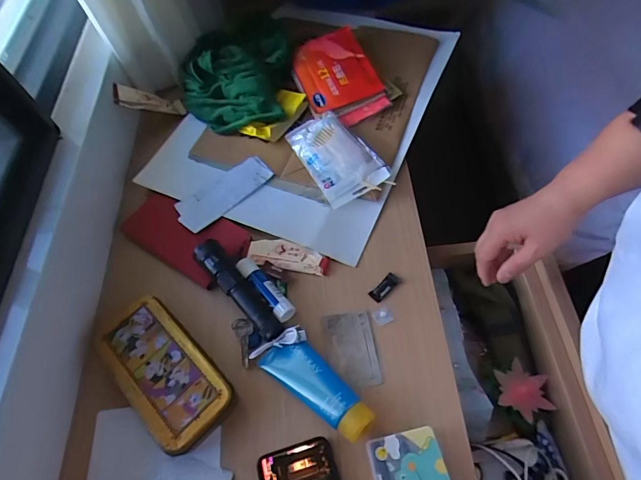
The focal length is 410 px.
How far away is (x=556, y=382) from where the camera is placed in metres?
0.520

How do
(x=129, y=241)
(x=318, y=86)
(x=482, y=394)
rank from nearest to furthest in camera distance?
1. (x=482, y=394)
2. (x=129, y=241)
3. (x=318, y=86)

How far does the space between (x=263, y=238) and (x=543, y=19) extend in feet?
3.053

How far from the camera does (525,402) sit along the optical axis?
1.645 feet

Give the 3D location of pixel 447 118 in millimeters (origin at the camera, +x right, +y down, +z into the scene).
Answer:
(294, -283, 948)

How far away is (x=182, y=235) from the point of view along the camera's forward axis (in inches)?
22.19

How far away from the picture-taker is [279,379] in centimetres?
46.8

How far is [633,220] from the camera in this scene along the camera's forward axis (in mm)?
295

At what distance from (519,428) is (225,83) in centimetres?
64.2

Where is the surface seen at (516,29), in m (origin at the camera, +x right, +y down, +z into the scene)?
(0.465, -0.500, 0.966)

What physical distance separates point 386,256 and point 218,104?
0.362 metres

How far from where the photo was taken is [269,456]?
16.93 inches

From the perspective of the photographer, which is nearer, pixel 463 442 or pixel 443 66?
pixel 463 442

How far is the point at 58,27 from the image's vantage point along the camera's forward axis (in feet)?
2.179

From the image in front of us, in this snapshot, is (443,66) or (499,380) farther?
(443,66)

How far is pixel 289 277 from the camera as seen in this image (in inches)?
21.11

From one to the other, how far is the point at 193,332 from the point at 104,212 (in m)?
0.229

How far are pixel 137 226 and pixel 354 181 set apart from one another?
12.53 inches

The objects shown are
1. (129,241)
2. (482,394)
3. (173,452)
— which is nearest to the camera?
(173,452)

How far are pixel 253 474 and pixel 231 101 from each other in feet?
1.695

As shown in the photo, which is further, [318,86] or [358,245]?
[318,86]

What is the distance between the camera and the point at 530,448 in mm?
493

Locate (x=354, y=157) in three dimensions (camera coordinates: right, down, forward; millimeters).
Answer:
(48, -120, 591)
